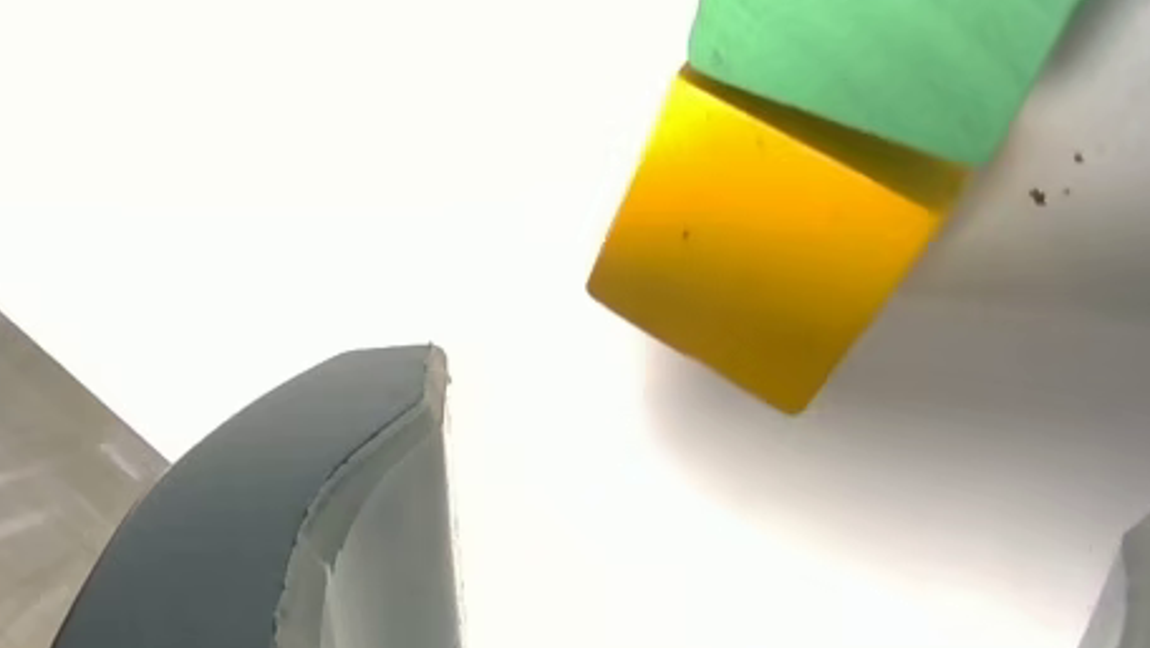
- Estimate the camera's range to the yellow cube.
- 5.3 inches
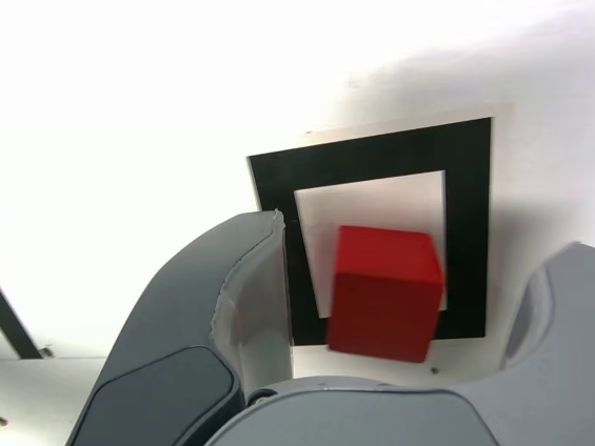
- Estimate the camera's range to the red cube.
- 6.0 inches
